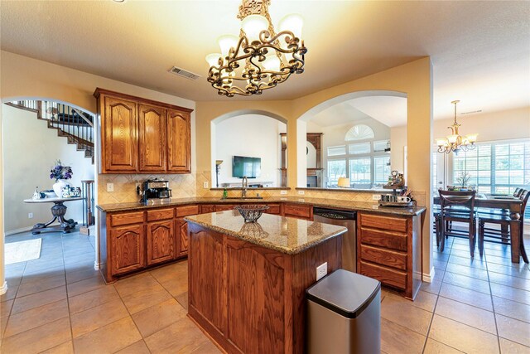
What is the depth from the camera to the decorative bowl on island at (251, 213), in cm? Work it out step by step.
Edges: (234, 208), (268, 208)
True size across the view ≈ 26.8 cm
Apparent size = 268 − 234 = 34 px
Focal length ≈ 220 px
Distance from the camera = focal length × true size ÷ apparent size = 220 × 26.8 ÷ 34 = 173.4 cm
